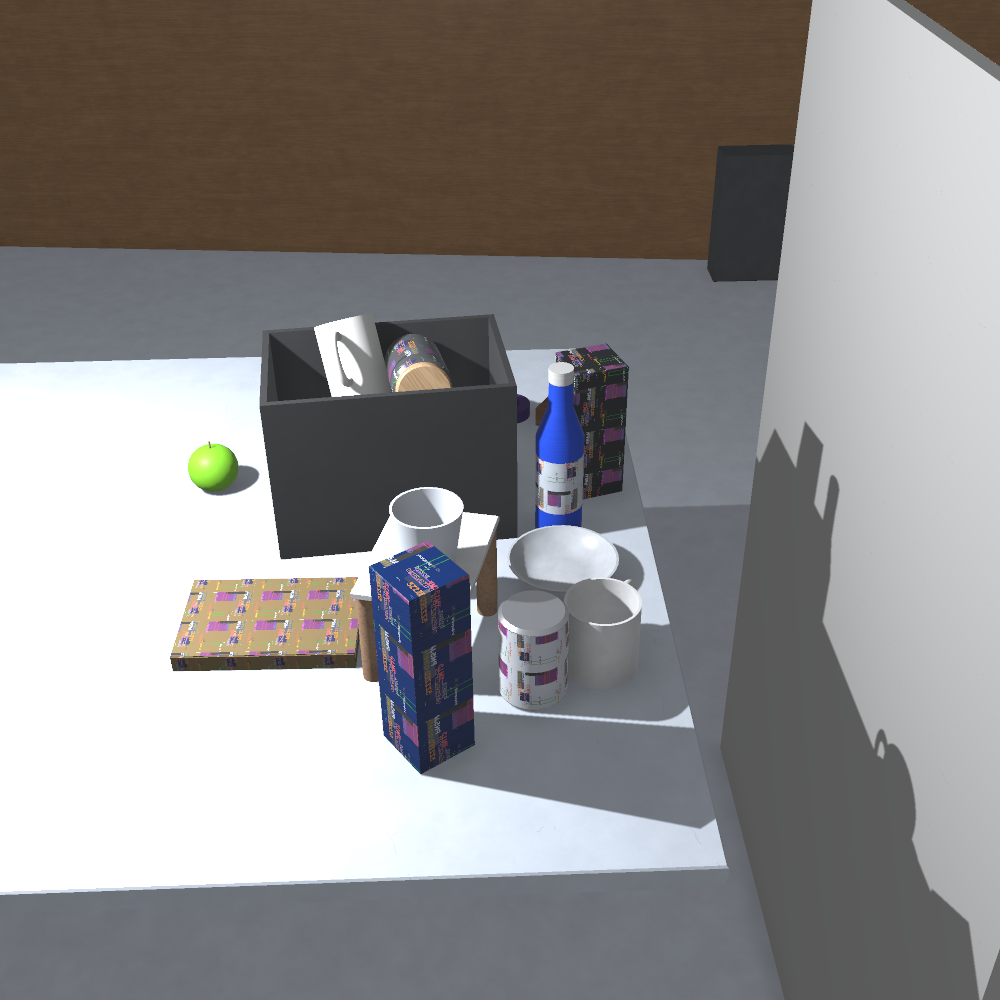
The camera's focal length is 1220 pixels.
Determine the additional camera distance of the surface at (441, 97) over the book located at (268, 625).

3.03 m.

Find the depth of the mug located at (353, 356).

1.52 m.

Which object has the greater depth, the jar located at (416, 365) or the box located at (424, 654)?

The jar.

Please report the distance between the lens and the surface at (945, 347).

1.28 m.

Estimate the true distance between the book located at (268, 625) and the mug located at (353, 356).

0.36 m.

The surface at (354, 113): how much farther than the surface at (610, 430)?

2.89 m.

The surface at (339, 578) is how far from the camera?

1.46 m.

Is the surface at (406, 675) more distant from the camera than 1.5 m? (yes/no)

No.

